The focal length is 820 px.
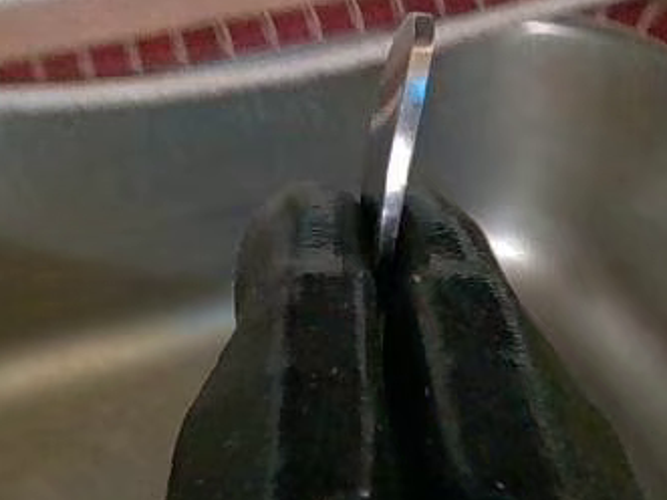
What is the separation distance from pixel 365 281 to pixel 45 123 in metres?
0.268

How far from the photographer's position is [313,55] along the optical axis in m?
0.321

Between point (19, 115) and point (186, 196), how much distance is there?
8.0cm

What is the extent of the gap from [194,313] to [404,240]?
0.319 metres

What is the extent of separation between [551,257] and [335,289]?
341mm

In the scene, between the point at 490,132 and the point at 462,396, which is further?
the point at 490,132

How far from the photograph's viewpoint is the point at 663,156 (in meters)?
0.324

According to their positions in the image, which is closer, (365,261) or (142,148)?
(365,261)

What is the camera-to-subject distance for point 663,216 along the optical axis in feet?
1.094

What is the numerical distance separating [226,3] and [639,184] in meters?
0.193

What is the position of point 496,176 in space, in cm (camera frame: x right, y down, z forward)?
(7.7, -3.5, 38.3)

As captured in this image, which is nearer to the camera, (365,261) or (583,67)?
(365,261)

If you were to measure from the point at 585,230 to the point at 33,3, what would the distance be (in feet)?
0.897

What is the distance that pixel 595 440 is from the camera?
66mm

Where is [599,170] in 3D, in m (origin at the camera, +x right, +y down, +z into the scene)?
(0.116, -0.035, 0.356)

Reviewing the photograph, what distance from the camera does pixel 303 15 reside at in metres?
0.336

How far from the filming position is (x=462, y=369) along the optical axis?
0.218 feet

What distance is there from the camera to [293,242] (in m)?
0.078

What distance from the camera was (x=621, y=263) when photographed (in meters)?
0.367

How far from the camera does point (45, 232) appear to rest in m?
0.344

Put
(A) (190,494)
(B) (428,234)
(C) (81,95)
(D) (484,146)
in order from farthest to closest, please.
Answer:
1. (D) (484,146)
2. (C) (81,95)
3. (B) (428,234)
4. (A) (190,494)

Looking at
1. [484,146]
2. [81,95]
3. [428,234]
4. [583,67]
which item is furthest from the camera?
[484,146]

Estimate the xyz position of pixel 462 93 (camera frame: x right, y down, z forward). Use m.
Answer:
(0.057, -0.069, 0.353)
